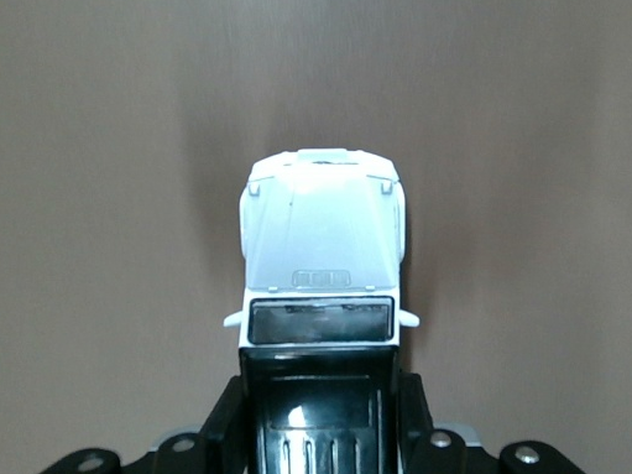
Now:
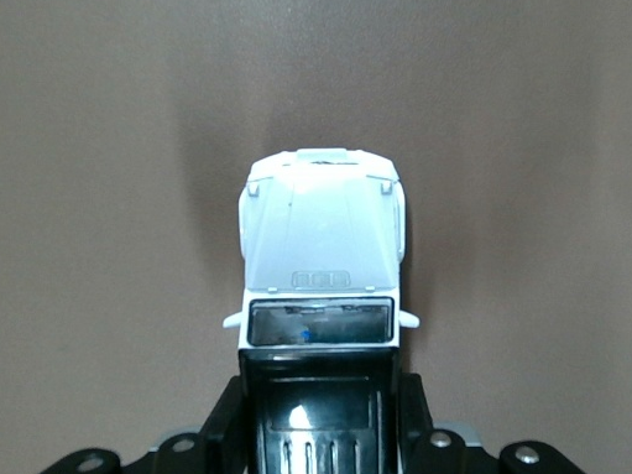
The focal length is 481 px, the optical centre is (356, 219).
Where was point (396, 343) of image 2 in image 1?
moved
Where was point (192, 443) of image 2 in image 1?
on the gripper
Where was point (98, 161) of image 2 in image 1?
[119, 283]
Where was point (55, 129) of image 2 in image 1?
[79, 253]
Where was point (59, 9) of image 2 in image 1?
[88, 144]
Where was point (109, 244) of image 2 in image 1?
[127, 359]
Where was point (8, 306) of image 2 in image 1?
[26, 414]
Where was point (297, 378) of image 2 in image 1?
moved
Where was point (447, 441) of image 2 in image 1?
on the gripper
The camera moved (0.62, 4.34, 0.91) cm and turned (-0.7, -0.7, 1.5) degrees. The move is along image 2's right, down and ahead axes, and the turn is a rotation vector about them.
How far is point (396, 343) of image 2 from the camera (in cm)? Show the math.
In image 1: it moved, so can't triangulate
Depth ≈ 13.1 cm
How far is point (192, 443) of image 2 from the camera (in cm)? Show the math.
In image 1: it moves with the camera, so can't triangulate
Depth ≈ 11.5 cm
